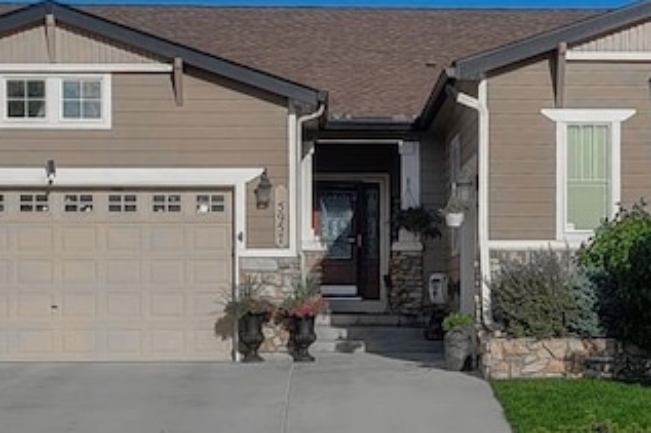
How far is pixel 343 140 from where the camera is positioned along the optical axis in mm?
19407

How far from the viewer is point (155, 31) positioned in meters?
23.0

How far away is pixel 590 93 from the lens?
616 inches

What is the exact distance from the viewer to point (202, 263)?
54.8 feet

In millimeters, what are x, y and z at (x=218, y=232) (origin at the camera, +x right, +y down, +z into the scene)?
(-1409, 213, 16672)

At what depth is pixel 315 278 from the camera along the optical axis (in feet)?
55.3

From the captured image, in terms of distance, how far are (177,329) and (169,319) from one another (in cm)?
17

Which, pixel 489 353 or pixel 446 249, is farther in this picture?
pixel 446 249

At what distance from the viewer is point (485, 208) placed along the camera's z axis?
15.5 m

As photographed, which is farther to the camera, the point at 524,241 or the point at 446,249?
the point at 446,249

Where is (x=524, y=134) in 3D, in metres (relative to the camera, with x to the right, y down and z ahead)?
(2.51, -1.03, 15.60)

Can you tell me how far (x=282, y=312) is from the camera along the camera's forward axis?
1629cm

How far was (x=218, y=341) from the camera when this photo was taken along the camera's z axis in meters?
16.7

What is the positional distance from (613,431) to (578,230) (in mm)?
7110

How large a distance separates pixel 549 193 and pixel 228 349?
467cm

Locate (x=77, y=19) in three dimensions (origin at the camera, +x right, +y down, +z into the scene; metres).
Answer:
(-3.25, -2.58, 16.44)

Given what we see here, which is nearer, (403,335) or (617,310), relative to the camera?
(617,310)

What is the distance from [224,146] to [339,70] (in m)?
5.38

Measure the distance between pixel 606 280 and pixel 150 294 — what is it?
19.6 feet

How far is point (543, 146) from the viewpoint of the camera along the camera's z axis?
15598 millimetres

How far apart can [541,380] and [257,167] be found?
4802 millimetres
